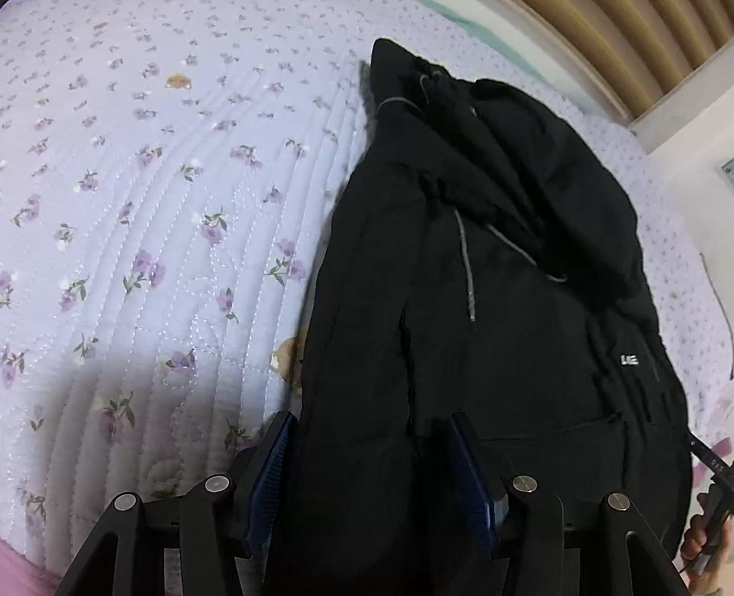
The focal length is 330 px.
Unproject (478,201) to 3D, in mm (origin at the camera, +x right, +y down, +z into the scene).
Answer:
(69, -61, 193)

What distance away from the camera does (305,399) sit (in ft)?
0.351

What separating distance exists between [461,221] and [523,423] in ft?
0.393

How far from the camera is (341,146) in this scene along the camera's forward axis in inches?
7.69

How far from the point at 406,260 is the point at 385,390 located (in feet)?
0.203

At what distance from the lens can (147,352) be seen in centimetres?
9.4

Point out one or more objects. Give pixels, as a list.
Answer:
- bed [130, 192]

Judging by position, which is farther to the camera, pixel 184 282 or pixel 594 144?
pixel 594 144

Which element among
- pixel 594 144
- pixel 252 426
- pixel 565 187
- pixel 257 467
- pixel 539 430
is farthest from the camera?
pixel 594 144

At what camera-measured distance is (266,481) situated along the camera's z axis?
73mm

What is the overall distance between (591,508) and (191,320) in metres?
0.138

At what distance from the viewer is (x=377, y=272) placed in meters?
0.140

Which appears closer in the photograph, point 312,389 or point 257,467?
point 257,467

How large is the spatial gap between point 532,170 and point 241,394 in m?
0.236

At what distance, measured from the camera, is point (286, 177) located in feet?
0.524

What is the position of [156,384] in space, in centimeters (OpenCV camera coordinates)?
(-7.0, 2.7, 9.1)

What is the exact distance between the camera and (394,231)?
0.513 ft

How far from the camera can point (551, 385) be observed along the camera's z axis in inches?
6.38
